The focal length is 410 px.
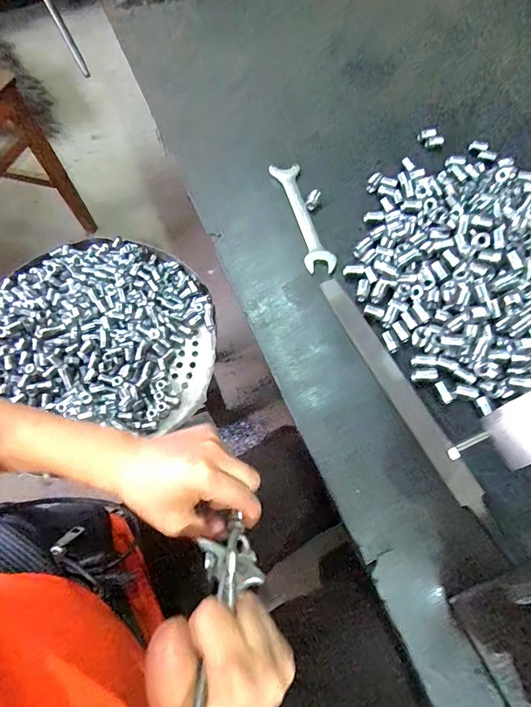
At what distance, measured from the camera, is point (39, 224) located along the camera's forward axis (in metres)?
1.379

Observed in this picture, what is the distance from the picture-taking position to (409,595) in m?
0.320

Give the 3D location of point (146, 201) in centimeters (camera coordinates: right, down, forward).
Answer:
(-40.1, -51.3, 138.1)

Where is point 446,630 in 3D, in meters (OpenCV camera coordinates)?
(0.137, 0.209, 0.309)

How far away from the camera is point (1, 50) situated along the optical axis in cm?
154.6

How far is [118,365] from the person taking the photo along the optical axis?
0.628 metres

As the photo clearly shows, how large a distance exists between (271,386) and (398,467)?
2.149ft

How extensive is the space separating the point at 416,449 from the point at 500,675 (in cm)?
16.7

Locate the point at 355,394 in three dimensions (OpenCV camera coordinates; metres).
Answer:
(0.087, 0.040, 0.398)

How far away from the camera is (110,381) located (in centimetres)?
62.4

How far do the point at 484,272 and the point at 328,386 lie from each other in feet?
0.606

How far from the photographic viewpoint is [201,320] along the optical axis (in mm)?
672

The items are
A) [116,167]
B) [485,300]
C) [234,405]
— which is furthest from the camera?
[116,167]

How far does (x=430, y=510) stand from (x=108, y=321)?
0.514 meters

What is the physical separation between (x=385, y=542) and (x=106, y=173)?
4.952 feet

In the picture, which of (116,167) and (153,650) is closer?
(153,650)

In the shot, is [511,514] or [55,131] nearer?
[511,514]

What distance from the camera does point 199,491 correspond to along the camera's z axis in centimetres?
29.1

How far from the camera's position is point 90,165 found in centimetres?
146.3

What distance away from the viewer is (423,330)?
0.405m

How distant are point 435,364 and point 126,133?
1.456 meters

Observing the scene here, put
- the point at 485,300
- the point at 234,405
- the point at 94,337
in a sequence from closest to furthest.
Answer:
1. the point at 485,300
2. the point at 94,337
3. the point at 234,405

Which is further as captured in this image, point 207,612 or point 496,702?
point 496,702
